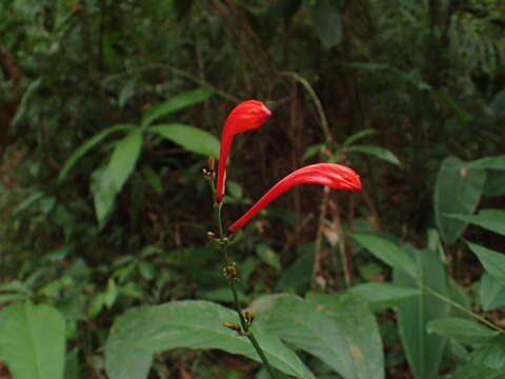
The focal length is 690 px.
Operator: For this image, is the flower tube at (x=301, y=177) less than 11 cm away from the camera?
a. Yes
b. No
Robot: b
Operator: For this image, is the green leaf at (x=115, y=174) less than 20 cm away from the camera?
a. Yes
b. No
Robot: b
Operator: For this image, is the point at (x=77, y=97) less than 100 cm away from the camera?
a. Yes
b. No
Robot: a
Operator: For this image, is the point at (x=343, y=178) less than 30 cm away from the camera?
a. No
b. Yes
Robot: b
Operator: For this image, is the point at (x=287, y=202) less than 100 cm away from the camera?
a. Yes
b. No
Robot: a
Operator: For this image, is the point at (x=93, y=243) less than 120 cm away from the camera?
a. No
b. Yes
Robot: b
